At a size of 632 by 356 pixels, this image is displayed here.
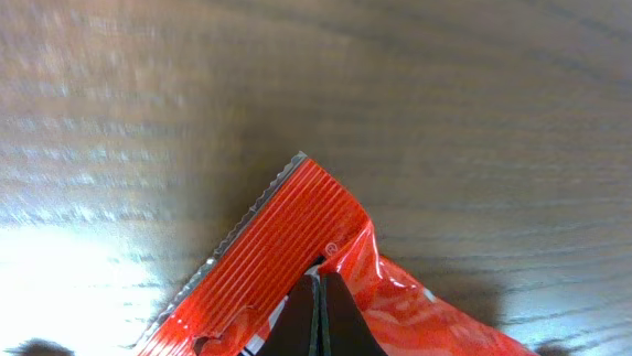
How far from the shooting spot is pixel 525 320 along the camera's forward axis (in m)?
0.136

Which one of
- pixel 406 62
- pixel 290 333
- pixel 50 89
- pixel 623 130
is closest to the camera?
pixel 290 333

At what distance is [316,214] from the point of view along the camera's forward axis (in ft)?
0.313

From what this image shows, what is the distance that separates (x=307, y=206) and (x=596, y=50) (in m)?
0.122

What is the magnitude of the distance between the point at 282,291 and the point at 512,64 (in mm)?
105

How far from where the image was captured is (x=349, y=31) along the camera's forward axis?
105 millimetres

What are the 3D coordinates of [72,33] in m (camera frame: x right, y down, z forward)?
(-0.061, -0.036, 0.088)

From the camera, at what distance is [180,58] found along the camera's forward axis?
0.095m

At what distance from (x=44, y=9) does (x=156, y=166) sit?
0.152 feet

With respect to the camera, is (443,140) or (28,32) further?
(443,140)

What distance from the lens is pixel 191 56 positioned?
96 mm

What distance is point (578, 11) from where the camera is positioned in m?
0.125

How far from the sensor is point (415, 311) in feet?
0.381

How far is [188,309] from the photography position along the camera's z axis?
92 mm

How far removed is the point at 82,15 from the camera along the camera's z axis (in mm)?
88

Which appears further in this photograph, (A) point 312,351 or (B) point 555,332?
(B) point 555,332

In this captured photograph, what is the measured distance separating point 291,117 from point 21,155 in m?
0.070

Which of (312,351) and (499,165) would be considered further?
(499,165)

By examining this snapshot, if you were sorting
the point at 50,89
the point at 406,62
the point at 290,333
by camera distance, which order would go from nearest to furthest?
the point at 290,333 → the point at 50,89 → the point at 406,62

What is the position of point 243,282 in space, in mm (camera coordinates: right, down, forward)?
(-19, 27, 92)

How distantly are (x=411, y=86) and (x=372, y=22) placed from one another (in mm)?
23

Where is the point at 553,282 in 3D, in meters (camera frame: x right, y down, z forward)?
(0.091, 0.040, 0.137)

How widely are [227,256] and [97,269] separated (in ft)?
0.122
